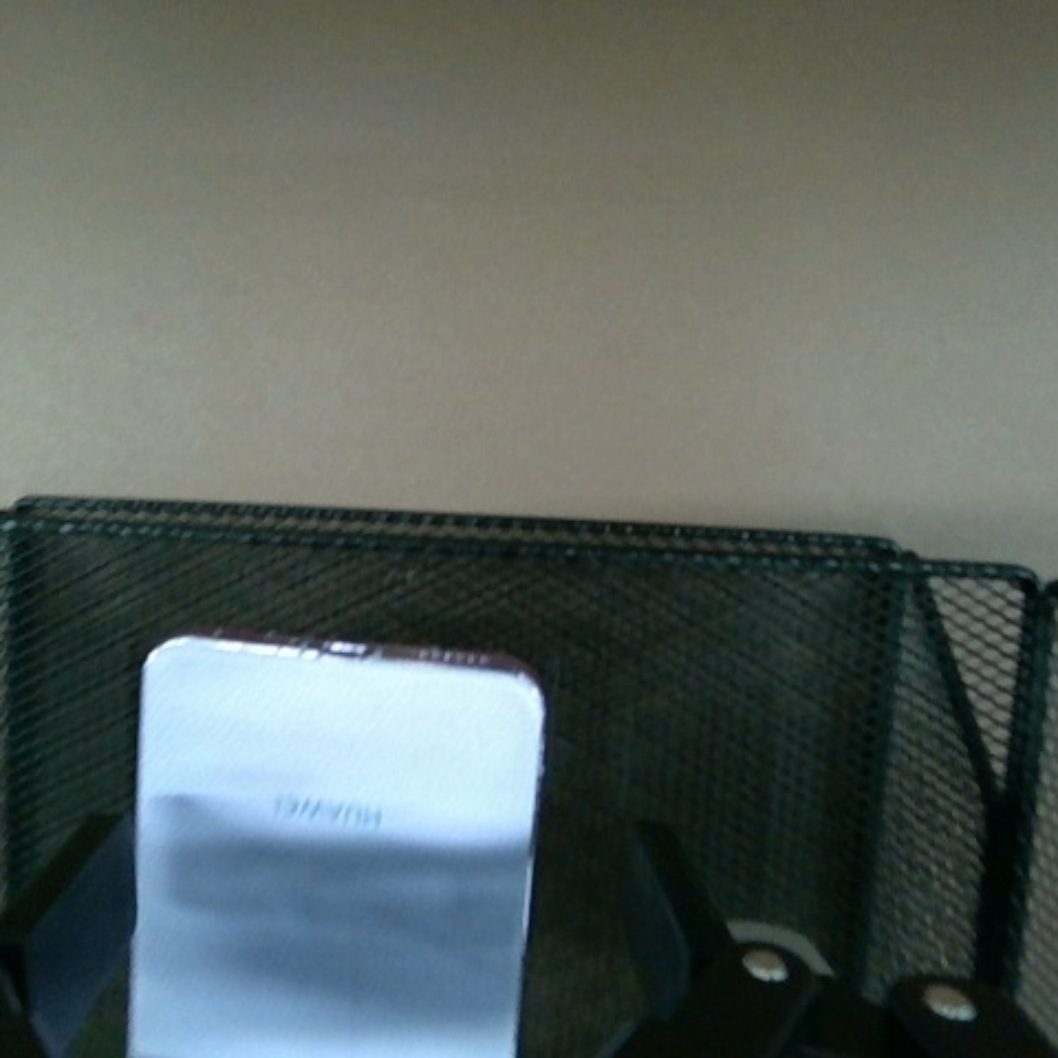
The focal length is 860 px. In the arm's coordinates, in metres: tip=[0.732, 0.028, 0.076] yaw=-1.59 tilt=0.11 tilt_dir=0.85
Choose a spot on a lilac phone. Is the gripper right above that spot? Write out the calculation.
Lilac phone: pixel (340, 862)
Spot straight below the gripper: (387, 842)
Gap right in the picture ≈ -0.008 m
Gap up in the picture ≈ -0.001 m
Picture right, in the arm's axes = (cos(yaw), sin(yaw)) = (cos(-1.59), sin(-1.59)) = (-0.019, -1.000)
Picture up, in the arm's axes = (-sin(yaw), cos(yaw)) = (1.000, -0.019)
Move = gap right × picture right + gap up × picture up = -0.008 × (-0.019, -1.000) + (-0.001) × (1.000, -0.019) = (-0.001, 0.008) m
Target = tip + move = (0.732, 0.028) + (-0.001, 0.008) = (0.731, 0.036) m
Length of the move = √((-0.001)² + 0.008²) = 0.008 m
Lined up (within 0.02 m)? 0.008 < 0.02, so yes
